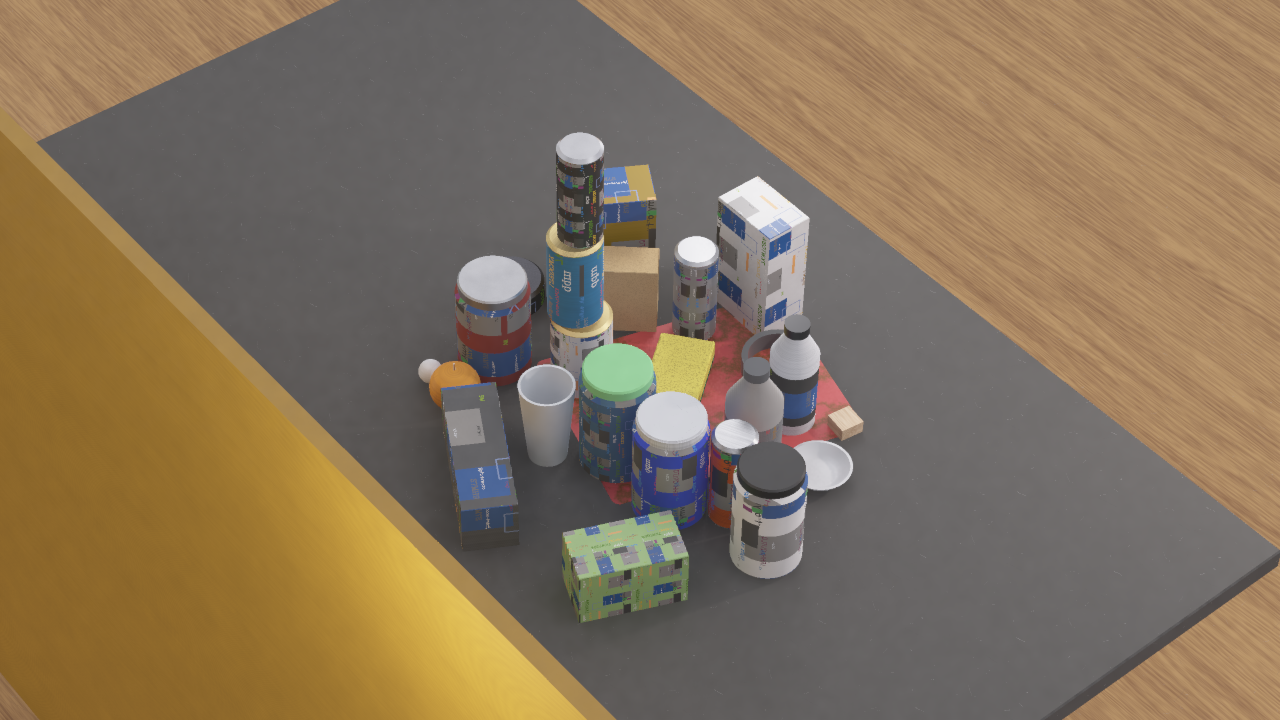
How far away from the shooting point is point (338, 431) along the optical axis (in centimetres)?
324.7

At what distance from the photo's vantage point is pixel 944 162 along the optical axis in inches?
192.94

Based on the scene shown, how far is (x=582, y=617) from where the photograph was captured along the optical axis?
9.979 feet

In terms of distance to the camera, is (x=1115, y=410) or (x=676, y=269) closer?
(x=676, y=269)

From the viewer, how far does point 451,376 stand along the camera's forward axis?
10.615 feet

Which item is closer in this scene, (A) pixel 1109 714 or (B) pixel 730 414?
(B) pixel 730 414

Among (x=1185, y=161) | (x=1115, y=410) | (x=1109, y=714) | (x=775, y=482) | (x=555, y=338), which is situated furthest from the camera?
(x=1185, y=161)

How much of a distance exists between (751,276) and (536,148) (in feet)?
1.432

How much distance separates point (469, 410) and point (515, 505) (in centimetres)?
15.5

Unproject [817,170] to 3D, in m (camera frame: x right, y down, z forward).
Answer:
(0.313, -0.334, 4.881)

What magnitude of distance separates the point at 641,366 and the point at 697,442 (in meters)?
0.120

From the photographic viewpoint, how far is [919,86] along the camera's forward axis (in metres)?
5.048

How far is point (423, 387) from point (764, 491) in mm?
510

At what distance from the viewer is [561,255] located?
3131 millimetres

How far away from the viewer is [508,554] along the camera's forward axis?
3117 mm

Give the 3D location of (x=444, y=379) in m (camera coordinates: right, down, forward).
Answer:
(-0.228, 0.023, 3.235)

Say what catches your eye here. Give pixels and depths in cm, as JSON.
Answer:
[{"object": "block", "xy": [845, 423], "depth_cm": 324.3}]

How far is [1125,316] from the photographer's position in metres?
4.632
